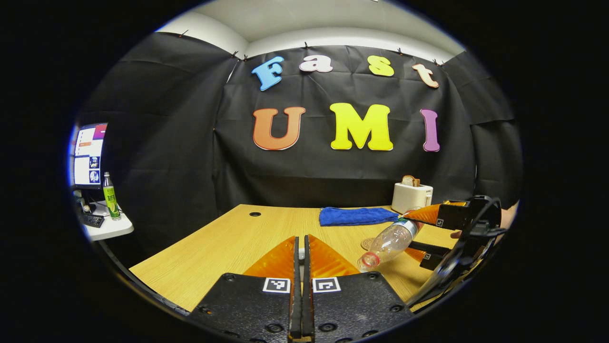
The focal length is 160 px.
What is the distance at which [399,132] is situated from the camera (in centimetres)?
63.2

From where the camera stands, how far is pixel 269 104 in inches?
29.48

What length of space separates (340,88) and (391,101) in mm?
294

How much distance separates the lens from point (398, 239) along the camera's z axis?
15.6 centimetres

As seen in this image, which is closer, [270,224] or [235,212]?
[270,224]

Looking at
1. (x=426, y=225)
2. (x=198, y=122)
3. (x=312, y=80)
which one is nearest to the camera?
(x=426, y=225)

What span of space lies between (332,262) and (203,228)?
45.9 centimetres

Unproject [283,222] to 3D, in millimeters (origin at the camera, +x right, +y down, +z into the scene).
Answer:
(-73, 201, 509)

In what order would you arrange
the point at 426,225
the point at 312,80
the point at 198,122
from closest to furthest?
the point at 426,225
the point at 198,122
the point at 312,80

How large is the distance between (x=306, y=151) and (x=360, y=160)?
10.16 inches

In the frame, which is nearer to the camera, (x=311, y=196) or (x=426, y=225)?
(x=426, y=225)

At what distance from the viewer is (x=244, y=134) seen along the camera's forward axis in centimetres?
73.3

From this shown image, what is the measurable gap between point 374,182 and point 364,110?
411mm

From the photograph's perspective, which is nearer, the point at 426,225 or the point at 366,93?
the point at 426,225

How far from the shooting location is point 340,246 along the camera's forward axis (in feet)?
1.162

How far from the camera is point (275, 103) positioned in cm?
74.5

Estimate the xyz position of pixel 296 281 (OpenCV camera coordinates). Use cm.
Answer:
(-0.5, 7.6, 7.0)

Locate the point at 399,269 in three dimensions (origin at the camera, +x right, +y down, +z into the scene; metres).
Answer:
(0.211, 0.239, 0.211)

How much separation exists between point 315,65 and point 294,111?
42.2cm

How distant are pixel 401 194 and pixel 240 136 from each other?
0.859 m

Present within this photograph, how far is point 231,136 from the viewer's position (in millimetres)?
727

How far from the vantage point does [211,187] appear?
0.689 meters

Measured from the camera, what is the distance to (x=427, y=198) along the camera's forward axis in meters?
0.446
